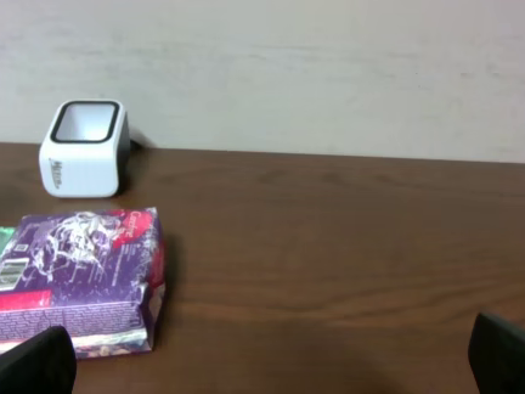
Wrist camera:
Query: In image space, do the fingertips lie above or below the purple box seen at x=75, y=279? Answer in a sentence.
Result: The fingertips appear below the purple box seen at x=75, y=279 in the photo.
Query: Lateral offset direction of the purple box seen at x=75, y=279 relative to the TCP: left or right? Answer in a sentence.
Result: With the gripper as reference, the purple box seen at x=75, y=279 sits to the left.
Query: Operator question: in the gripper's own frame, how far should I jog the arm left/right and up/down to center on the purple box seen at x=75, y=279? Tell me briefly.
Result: Move the gripper 12.9 centimetres left and 8.2 centimetres down.
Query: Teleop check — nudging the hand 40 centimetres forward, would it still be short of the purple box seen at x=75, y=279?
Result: No
